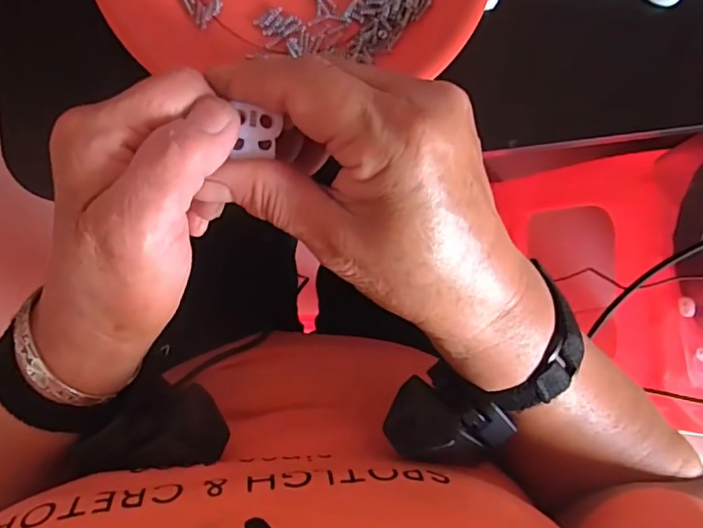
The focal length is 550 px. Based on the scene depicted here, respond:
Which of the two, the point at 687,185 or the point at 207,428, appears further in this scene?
the point at 687,185

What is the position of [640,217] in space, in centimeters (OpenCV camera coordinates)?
(31.8, -5.2, 62.4)

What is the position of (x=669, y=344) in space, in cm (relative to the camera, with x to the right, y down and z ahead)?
(33.9, 8.5, 60.6)

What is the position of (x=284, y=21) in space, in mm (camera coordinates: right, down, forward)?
(-34, -123, 279)

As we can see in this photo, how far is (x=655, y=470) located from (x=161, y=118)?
28.0cm

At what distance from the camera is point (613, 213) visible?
2.166 ft

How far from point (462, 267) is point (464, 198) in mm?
25

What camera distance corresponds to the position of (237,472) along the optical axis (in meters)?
0.219

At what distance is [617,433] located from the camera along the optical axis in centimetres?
27.5

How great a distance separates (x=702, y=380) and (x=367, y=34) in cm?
53.3

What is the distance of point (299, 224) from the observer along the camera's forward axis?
198 mm

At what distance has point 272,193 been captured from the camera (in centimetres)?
19.7

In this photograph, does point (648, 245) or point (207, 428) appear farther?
point (648, 245)

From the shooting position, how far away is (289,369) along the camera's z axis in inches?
13.01

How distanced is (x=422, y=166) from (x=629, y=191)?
0.553 m

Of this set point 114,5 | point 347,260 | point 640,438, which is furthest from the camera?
point 640,438

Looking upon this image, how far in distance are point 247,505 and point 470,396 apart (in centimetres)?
10.4

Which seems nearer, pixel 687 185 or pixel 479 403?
pixel 479 403

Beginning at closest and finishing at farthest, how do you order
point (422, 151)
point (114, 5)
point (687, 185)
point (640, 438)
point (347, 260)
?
1. point (422, 151)
2. point (347, 260)
3. point (114, 5)
4. point (640, 438)
5. point (687, 185)

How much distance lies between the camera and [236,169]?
0.642ft

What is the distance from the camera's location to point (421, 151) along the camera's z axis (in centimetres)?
17.0

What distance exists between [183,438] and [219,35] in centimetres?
19.5

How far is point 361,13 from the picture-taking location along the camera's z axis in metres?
0.284
